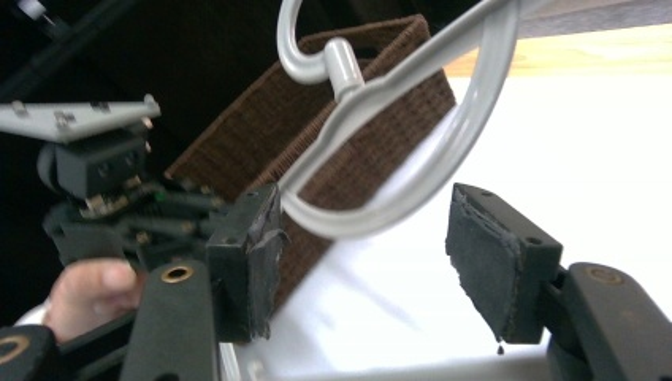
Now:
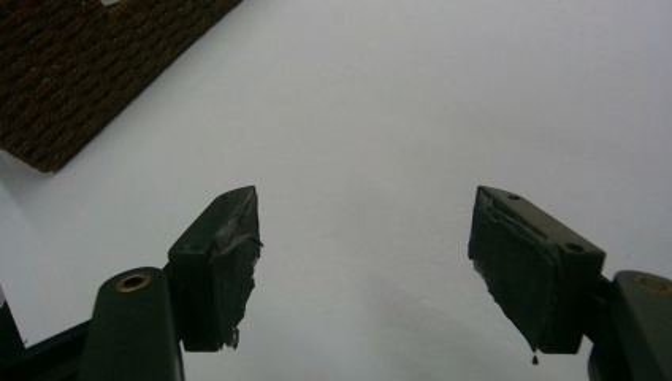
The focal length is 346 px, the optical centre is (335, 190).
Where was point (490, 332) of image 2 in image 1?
out of view
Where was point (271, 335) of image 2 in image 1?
out of view
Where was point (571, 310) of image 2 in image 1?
on the gripper
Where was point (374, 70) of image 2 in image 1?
hidden
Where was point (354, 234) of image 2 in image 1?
out of view
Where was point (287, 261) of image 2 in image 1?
out of view
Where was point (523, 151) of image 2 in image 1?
out of view
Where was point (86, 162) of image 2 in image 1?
[274, 342]
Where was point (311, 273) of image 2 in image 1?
out of view
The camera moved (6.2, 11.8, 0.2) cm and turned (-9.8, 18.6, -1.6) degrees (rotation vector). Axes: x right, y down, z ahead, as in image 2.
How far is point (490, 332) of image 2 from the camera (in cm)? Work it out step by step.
Same point in image 1: out of view, so can't triangulate
Depth ≈ 15.4 cm
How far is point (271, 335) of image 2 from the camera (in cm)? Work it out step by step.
Same point in image 1: out of view, so can't triangulate
Depth ≈ 18.4 cm
